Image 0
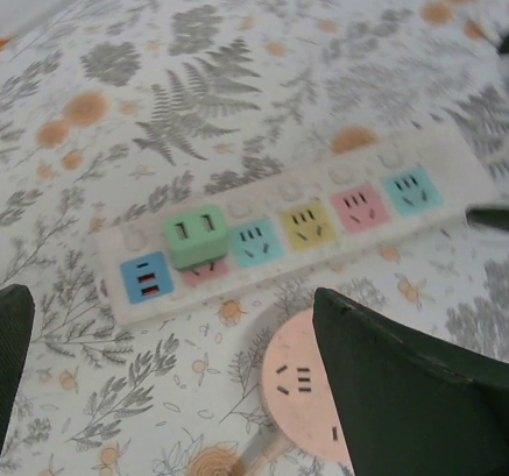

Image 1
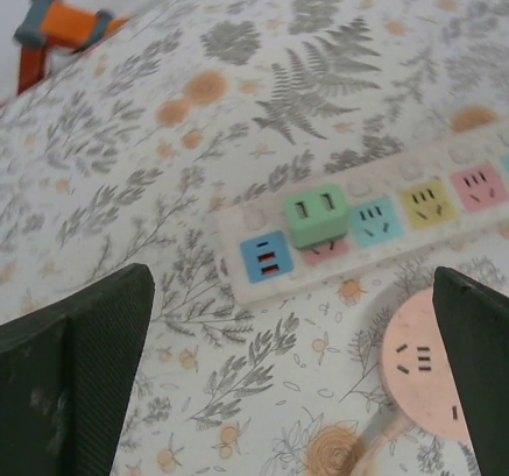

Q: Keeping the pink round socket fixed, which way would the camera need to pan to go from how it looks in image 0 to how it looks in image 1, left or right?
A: left
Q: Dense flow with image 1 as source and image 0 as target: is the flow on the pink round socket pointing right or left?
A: left
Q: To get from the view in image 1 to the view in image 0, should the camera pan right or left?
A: right
